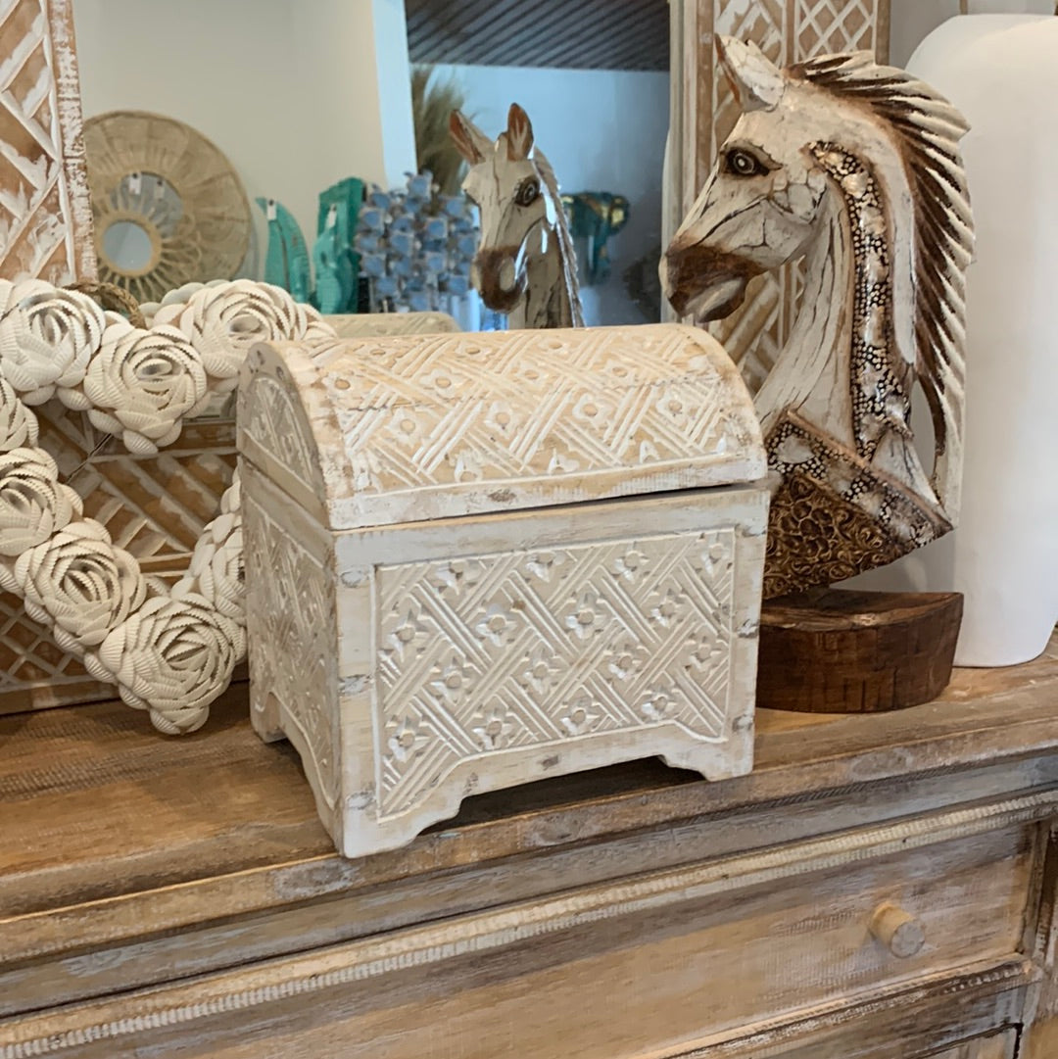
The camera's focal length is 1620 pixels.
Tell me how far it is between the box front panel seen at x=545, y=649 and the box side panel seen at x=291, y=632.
About 161 mm.

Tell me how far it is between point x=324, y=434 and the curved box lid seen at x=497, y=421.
About 103 mm.

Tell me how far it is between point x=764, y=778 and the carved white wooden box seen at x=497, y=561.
About 246 mm.

